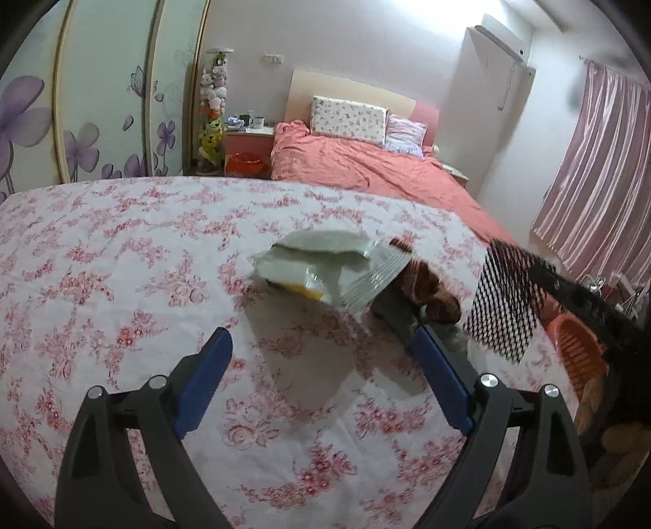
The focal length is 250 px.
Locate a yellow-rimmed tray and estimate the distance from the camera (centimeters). Yellow-rimmed tray not found
Report the depth value at the snack bag. Answer in centimeters. Leave out the unit. 16.4
the depth at pixel (378, 385) (centimeters)? Leave out the unit. 16.7
At which pixel can you see the flowered table, and how far away, in centimeters? (122, 285), 17.5 centimeters
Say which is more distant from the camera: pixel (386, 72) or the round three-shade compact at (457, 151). Round three-shade compact not visible
